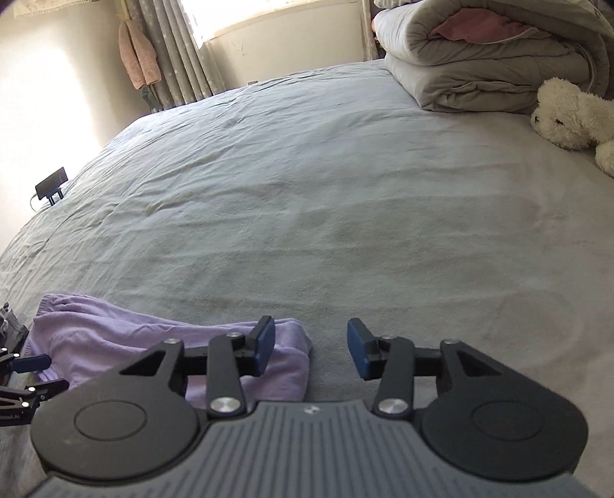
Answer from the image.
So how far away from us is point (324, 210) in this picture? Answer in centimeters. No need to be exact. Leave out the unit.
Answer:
29
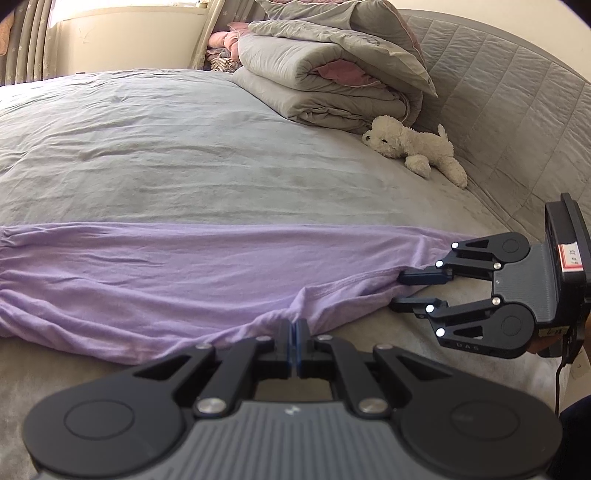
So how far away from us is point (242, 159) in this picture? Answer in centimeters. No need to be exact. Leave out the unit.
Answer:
41
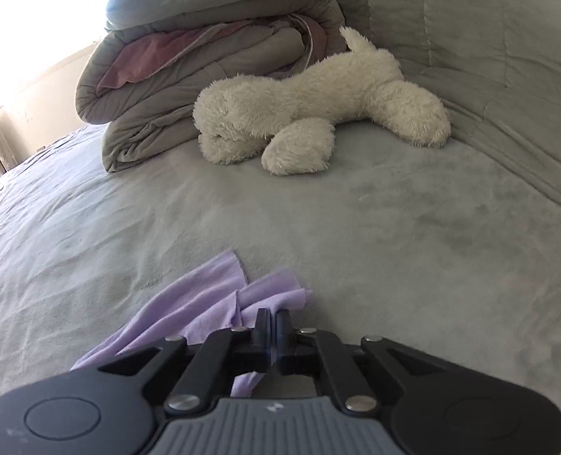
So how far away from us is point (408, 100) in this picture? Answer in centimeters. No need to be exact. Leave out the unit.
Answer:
31
